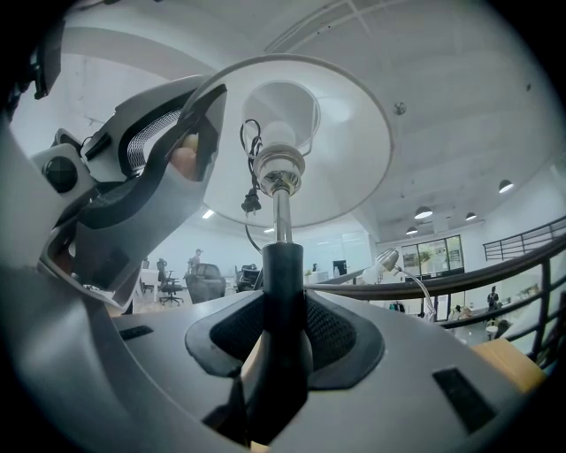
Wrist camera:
Locate a small gooseneck lamp with one point.
(393, 259)
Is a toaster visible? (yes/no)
no
Would you say pixel (208, 287) or pixel (352, 295) is farther from the camera?
Pixel (208, 287), by depth.
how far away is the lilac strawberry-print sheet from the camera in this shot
I don't see a lilac strawberry-print sheet.
